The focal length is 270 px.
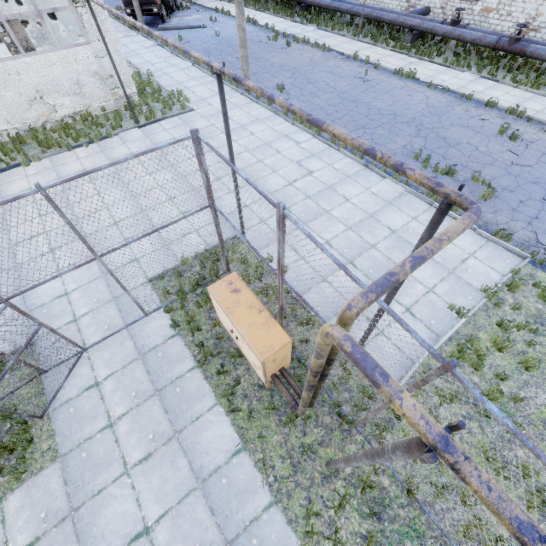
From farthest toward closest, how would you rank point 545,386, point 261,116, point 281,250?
point 261,116 → point 545,386 → point 281,250

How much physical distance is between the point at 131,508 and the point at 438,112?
18.3 metres

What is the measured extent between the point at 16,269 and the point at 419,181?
34.9 feet

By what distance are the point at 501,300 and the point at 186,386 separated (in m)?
8.18

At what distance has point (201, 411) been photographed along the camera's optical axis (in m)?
5.75

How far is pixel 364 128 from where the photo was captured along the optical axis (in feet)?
41.7

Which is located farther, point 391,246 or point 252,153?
point 252,153

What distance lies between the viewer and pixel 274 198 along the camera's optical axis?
984 cm

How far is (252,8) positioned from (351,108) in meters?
23.4

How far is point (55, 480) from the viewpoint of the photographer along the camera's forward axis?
201 inches

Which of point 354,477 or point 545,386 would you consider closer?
point 354,477

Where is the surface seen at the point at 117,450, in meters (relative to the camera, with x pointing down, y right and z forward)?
(3.50, -3.06, 5.37)

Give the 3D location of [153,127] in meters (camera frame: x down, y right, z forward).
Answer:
(-7.05, -5.81, 13.23)

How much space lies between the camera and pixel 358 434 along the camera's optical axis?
5438 millimetres

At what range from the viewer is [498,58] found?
17234mm

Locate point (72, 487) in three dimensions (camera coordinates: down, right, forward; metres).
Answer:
(3.96, -3.70, 5.04)

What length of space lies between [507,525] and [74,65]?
60.9 feet

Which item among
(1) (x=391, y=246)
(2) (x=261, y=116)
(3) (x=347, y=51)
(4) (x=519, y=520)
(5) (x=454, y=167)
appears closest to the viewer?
(4) (x=519, y=520)

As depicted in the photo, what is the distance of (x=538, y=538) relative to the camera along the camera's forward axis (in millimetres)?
1255

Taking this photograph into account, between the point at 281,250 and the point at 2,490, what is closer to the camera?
the point at 281,250

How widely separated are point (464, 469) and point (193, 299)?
676cm

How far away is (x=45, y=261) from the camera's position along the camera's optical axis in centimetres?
832

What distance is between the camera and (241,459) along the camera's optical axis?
524 centimetres
